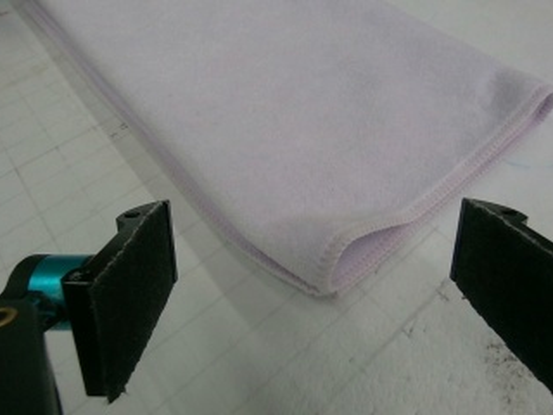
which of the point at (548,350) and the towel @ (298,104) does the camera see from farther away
the towel @ (298,104)

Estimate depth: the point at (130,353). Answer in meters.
0.077 m.

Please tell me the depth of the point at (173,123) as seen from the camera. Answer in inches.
Its depth is about 8.6 in.

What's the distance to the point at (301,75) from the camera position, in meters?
0.238 m from the camera.

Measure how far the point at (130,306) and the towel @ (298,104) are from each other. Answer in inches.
About 6.8 in.

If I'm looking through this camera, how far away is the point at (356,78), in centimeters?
The point at (356,78) sits about 23.3 cm away.

